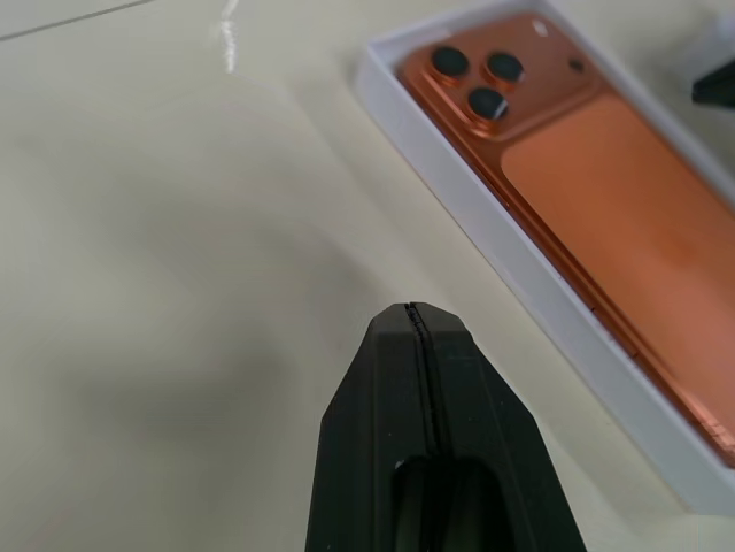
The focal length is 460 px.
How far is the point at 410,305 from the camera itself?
96mm

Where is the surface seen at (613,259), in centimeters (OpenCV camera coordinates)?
(7.5, -0.6, 13.7)

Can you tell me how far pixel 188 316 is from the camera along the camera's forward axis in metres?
0.119

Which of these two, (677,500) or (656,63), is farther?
(656,63)

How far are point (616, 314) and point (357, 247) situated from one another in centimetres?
7.8

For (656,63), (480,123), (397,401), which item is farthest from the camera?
(656,63)

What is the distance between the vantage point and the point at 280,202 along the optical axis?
0.459ft

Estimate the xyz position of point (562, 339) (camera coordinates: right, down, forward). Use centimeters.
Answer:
(6.0, 1.9, 13.9)

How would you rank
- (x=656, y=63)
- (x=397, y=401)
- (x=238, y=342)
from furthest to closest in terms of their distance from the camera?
(x=656, y=63), (x=238, y=342), (x=397, y=401)

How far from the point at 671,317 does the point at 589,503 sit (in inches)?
2.30

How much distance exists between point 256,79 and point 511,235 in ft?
0.332

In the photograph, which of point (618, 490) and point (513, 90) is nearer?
point (618, 490)

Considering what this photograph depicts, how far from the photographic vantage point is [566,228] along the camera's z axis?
0.456 feet

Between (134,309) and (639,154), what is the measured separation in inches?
6.73

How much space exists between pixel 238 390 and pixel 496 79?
0.425 ft

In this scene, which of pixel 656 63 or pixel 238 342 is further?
pixel 656 63

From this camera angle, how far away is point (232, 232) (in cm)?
13.2

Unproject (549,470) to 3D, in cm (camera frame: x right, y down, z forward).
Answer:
(2.3, 2.5, 5.8)

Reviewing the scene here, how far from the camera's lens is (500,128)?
5.89 inches

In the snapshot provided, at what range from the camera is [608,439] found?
132 mm

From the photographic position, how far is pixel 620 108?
0.168 m

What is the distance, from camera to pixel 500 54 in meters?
0.160

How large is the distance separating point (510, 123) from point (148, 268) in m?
0.121
